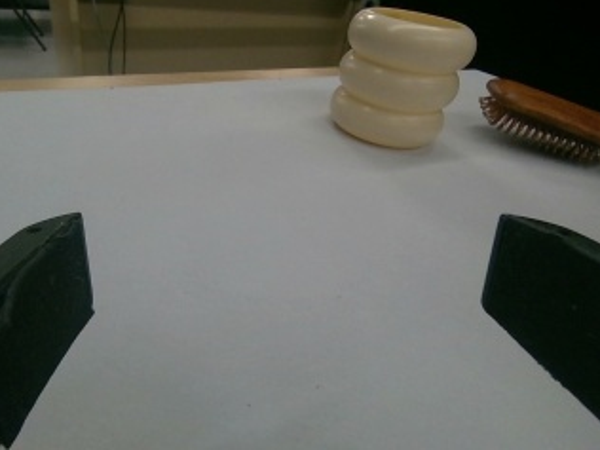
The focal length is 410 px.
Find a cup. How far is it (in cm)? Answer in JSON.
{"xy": [405, 75], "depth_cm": 32.5}
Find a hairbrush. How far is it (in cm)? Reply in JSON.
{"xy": [555, 112], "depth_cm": 37.5}
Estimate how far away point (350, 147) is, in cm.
35.9
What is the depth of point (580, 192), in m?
0.346
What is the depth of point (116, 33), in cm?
143.8
